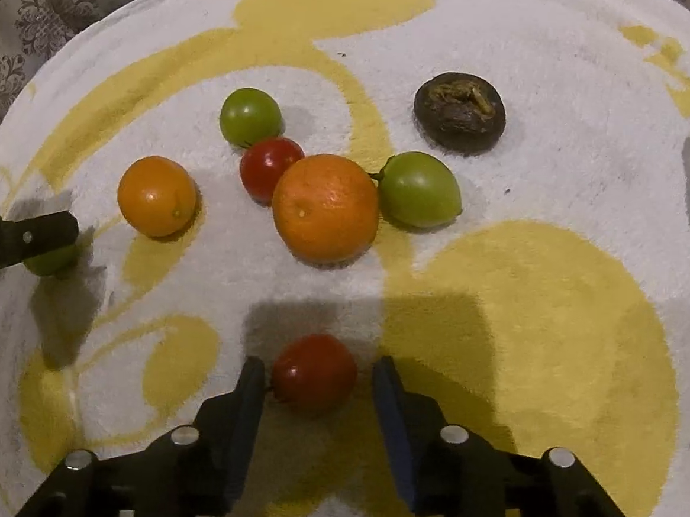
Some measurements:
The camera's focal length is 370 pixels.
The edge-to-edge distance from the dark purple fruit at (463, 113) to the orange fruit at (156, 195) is 4 inches.
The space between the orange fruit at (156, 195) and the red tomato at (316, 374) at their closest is 3 inches.
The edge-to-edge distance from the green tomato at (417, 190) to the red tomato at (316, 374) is 2 inches.
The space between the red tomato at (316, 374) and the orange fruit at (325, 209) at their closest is 1 inch.
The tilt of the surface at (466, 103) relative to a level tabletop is 25°.
